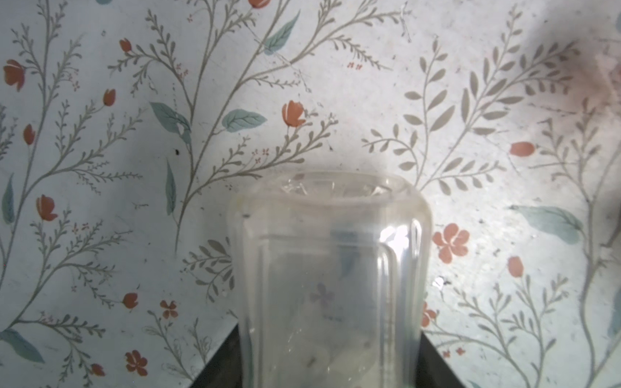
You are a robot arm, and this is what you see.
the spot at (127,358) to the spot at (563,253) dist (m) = 0.24
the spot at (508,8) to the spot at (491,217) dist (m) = 0.08
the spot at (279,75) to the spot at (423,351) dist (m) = 0.12
